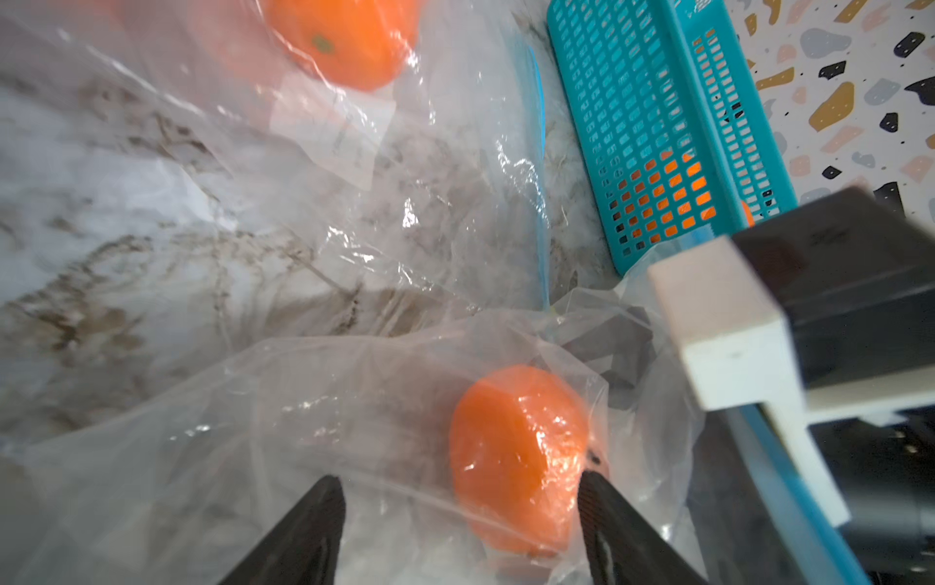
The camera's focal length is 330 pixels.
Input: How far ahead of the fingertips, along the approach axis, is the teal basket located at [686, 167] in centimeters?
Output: 18.6 centimetres
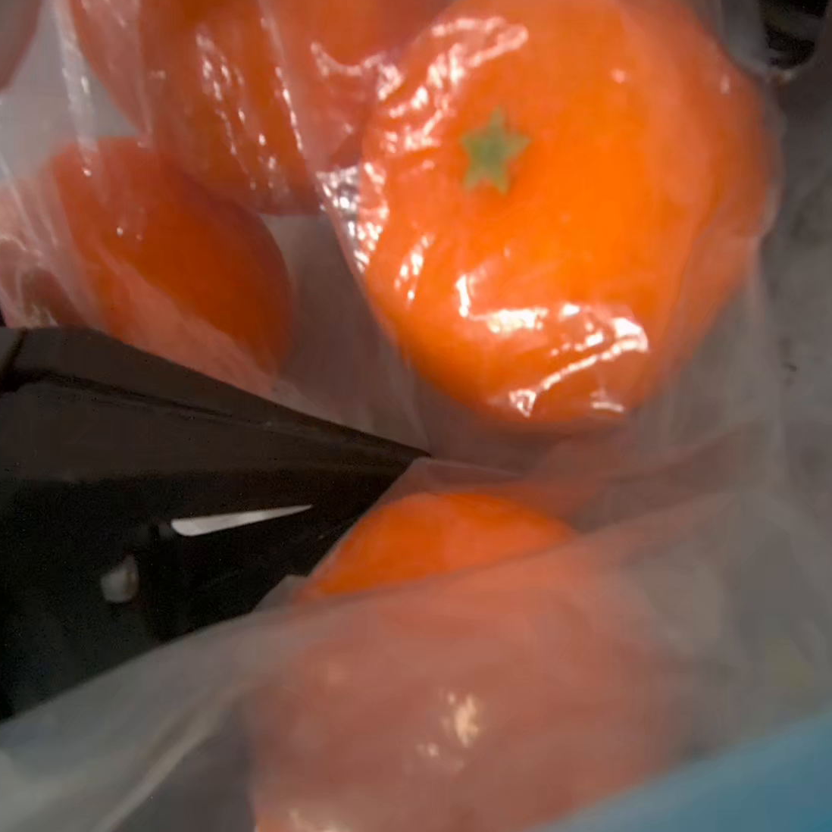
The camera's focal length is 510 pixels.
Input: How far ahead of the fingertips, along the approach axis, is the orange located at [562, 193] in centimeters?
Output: 1.0 centimetres
